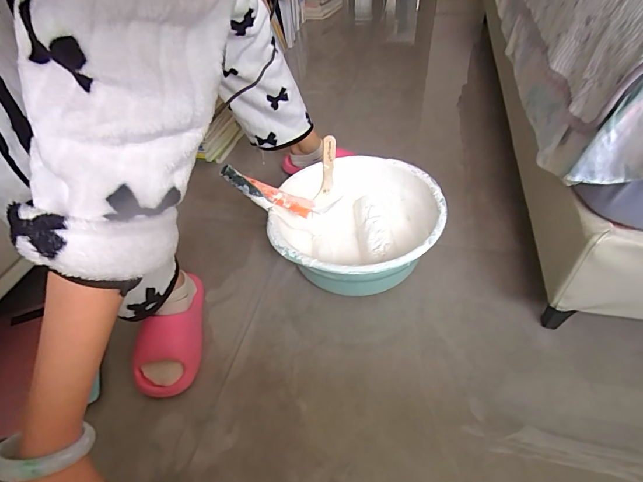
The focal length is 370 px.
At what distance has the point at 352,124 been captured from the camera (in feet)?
4.312

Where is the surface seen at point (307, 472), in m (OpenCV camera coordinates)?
(-0.021, 0.341, 0.551)

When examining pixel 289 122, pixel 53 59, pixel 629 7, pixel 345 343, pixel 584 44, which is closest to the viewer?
pixel 53 59

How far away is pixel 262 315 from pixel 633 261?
1.947 feet

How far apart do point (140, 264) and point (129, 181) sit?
60 millimetres

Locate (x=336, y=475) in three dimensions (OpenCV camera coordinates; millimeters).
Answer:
(21, 339, 539)

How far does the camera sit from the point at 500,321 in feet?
2.215

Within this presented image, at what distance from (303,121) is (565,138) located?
56.9 cm

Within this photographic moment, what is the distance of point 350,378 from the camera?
0.636 meters

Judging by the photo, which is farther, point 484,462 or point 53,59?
point 484,462

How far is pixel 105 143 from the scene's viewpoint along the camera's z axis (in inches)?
9.68

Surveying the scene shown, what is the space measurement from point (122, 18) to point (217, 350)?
1.969 ft

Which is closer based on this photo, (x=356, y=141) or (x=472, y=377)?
(x=472, y=377)

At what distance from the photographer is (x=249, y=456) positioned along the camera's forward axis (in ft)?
1.901

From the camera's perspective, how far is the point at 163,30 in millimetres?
221

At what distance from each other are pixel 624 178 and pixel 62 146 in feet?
1.812

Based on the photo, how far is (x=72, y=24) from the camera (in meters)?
0.197

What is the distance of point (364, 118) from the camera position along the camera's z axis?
1.284 m

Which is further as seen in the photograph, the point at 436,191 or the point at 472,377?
the point at 436,191

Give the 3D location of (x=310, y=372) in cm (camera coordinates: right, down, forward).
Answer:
(-2.0, 23.0, 65.6)

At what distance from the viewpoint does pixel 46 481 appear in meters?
0.290

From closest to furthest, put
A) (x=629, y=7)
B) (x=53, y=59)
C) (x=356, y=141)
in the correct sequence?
(x=53, y=59) → (x=629, y=7) → (x=356, y=141)

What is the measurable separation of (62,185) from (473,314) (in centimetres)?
66.6
